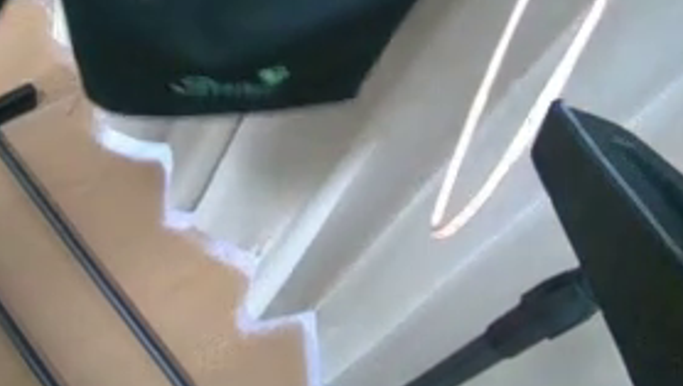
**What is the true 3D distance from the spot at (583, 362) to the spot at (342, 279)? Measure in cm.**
37.6

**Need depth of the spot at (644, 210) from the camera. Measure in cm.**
16.0

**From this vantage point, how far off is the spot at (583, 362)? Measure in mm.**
1074

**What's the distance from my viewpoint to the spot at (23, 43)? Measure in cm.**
135.3

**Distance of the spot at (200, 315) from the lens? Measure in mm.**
1258

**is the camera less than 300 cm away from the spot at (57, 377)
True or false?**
true

